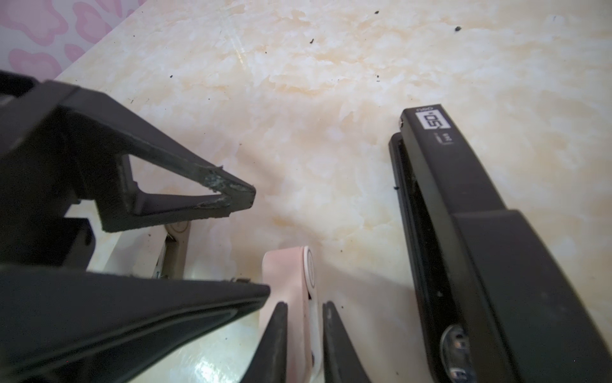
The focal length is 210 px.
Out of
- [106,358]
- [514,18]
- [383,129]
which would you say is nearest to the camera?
[106,358]

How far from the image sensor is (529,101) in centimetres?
16.1

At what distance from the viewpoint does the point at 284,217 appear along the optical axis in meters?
0.16

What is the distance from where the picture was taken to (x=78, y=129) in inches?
3.08

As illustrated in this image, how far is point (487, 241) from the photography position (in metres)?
0.08

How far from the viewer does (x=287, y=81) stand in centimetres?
23.1

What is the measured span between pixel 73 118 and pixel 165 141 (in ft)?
0.09

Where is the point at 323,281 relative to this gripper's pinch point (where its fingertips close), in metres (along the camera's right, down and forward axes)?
(0.013, 0.003, 0.042)

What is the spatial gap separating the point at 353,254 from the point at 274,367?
88 millimetres

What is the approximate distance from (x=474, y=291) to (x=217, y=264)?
0.15 metres

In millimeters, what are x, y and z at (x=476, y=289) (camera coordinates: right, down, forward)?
(58, 31, 72)

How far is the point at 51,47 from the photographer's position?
41.1 cm

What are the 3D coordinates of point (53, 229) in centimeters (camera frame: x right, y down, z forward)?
(-10.3, 1.4, 8.8)

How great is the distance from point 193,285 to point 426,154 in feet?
0.39

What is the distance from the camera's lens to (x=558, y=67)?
0.17 meters

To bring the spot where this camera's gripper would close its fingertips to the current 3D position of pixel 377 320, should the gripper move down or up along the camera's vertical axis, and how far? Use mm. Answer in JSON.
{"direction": "down", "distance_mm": 18}

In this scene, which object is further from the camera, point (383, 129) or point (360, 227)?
point (383, 129)

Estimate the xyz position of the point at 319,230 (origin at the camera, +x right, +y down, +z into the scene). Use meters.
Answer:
(0.011, 0.026, 0.152)

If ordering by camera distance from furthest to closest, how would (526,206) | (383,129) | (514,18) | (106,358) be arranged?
1. (514,18)
2. (383,129)
3. (526,206)
4. (106,358)

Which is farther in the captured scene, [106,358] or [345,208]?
[345,208]

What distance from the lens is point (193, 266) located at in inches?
6.29

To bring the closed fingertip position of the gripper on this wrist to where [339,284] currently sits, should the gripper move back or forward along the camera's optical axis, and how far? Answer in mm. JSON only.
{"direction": "forward", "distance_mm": 39}

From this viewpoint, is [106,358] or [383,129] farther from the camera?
[383,129]

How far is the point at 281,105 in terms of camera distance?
21.6 centimetres

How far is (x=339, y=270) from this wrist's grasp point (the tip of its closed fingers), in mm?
49

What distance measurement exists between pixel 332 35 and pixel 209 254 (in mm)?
255

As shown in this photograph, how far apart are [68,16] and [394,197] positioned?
0.67m
